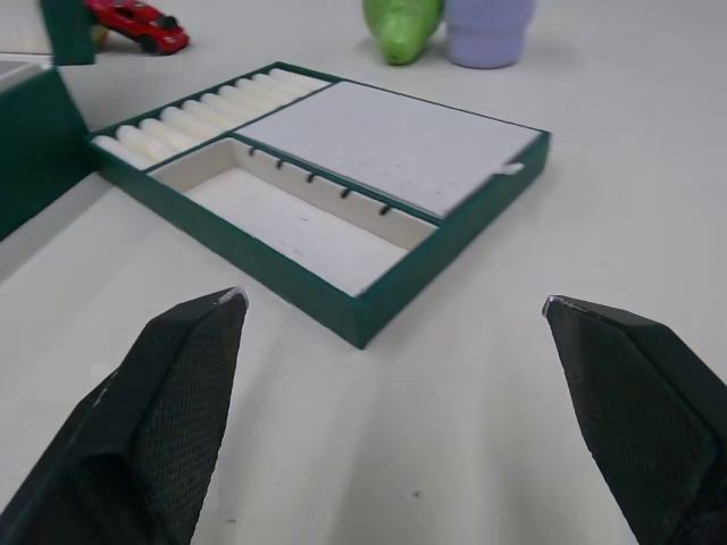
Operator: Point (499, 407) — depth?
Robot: 0.141 meters
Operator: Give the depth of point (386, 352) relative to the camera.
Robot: 0.159 meters
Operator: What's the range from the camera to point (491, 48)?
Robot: 0.355 meters
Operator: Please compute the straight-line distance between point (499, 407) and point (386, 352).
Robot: 0.042 meters
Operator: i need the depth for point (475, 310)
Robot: 0.171 meters
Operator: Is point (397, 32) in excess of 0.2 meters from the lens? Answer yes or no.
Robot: yes
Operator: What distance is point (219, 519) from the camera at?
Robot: 0.119 meters
